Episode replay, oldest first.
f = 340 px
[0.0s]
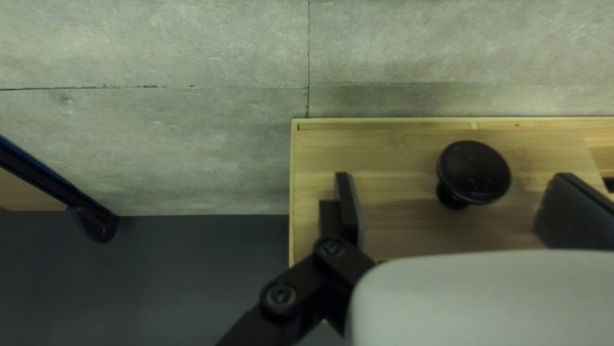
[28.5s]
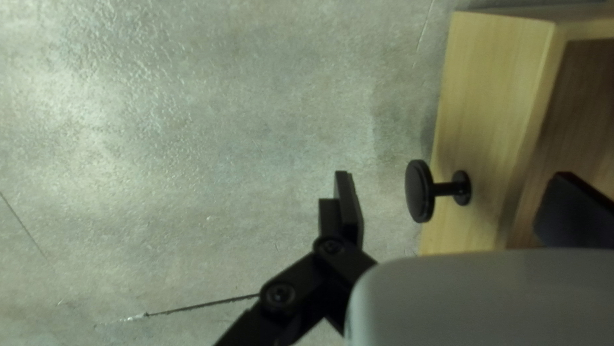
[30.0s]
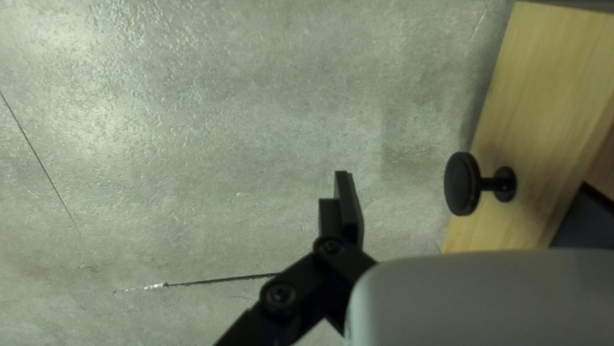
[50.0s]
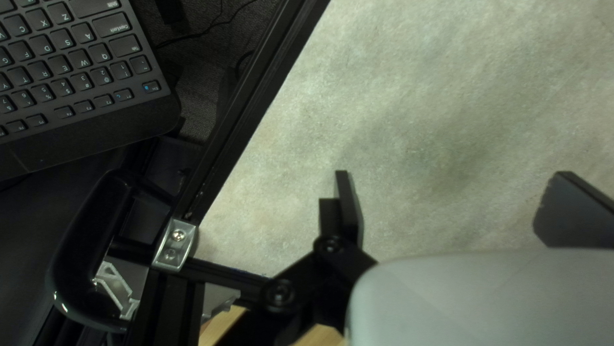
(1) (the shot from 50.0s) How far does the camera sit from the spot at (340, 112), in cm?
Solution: 21.4
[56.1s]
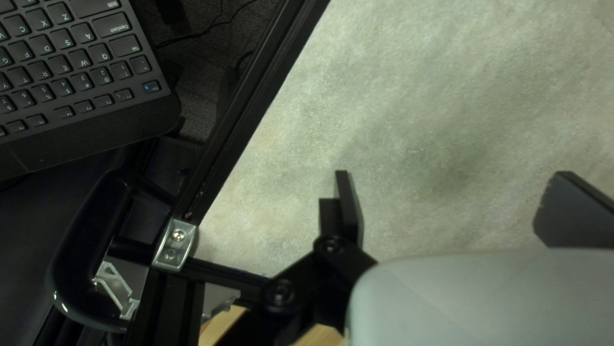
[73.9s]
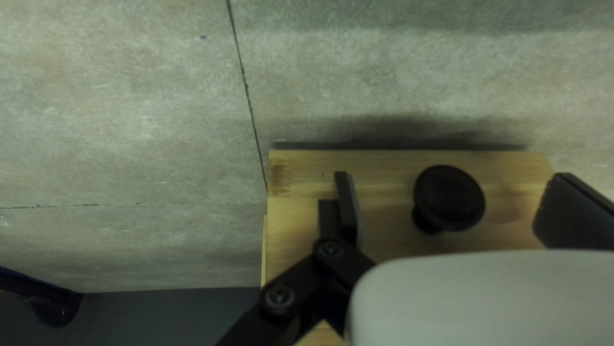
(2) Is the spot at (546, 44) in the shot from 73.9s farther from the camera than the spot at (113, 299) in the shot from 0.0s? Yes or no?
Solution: No
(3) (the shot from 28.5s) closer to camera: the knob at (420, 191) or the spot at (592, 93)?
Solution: knob at (420, 191)
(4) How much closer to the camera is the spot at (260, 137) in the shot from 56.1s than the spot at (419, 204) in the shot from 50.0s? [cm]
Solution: 5.8
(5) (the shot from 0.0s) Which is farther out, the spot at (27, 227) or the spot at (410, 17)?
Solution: spot at (27, 227)
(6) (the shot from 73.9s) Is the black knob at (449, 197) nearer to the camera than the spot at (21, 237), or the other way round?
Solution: black knob at (449, 197)
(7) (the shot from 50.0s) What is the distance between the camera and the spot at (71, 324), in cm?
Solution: 52.5
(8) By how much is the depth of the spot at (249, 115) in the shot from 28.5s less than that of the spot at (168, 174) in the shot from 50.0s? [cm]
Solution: 83.1
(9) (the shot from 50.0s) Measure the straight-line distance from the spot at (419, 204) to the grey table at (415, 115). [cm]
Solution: 7.9
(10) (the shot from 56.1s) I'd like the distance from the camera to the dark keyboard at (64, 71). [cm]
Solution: 31.5
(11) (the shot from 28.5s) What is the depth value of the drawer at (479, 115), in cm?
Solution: 14.6
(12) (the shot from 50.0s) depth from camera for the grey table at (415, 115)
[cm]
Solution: 22.7
